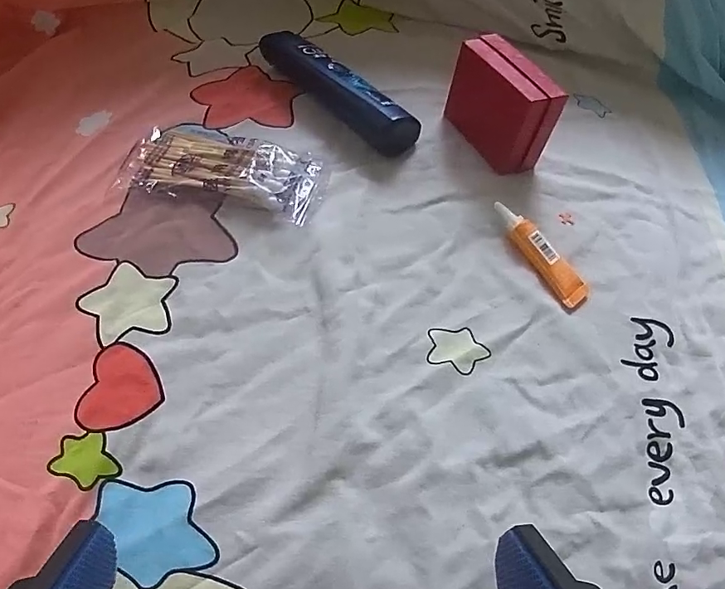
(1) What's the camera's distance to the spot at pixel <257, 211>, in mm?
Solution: Somewhere near 295mm.
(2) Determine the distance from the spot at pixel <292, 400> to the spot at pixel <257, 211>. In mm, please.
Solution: Best guess: 118mm.
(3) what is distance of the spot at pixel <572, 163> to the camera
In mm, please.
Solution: Maybe 350mm.
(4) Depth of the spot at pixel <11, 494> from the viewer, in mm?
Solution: The depth is 197mm.
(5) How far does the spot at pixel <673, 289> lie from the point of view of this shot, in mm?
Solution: The depth is 306mm.
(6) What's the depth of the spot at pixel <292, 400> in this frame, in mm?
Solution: That's 240mm.
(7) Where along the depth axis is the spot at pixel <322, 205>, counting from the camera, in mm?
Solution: 301mm.
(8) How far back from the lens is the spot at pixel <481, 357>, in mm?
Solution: 262mm.
